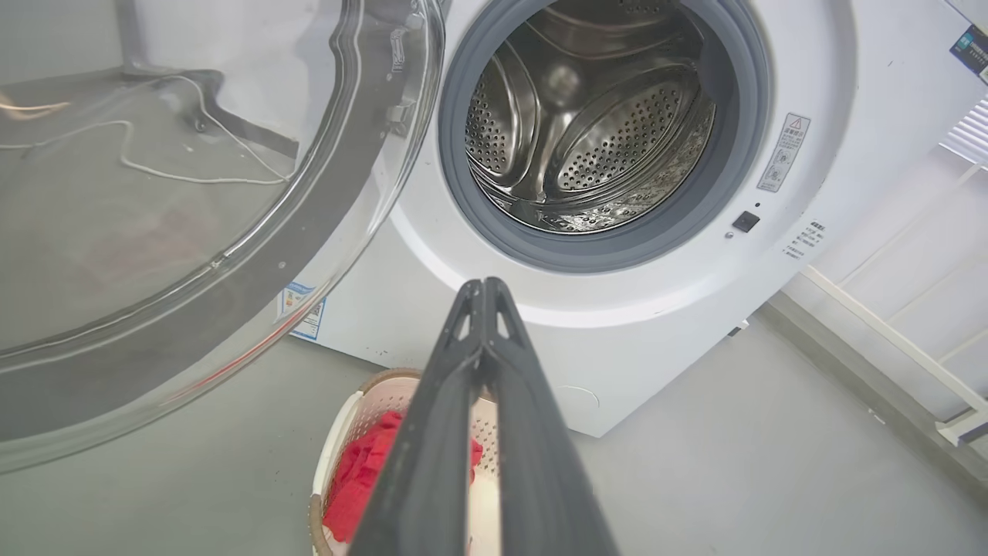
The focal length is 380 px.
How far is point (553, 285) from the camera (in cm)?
52.0
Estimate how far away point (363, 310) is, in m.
0.556
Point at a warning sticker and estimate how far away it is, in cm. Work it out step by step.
Position in the image: (797, 122)
Opposite edges: (769, 190), (800, 115)
Span in the image = √((800 - 769)² + (190 - 115)²) = 81 px
Actual span ≈ 8.0 cm
Depth = focal length × actual span / span in the image = 380 × 8.0 / 81 = 37.5 cm
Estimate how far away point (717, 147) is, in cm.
41.5
